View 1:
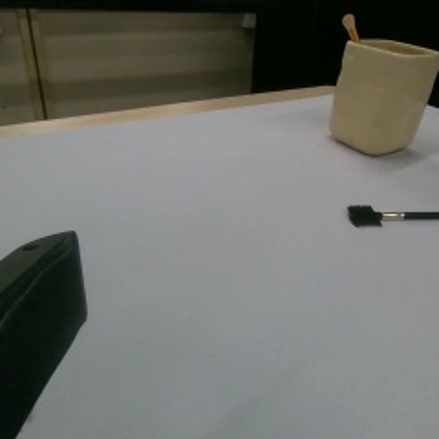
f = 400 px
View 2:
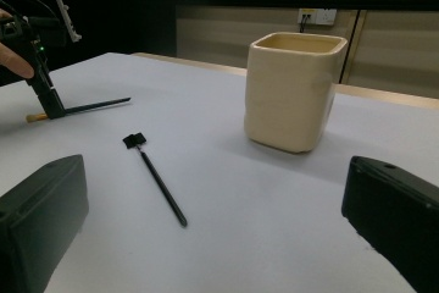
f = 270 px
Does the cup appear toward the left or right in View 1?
right
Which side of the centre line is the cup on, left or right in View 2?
right
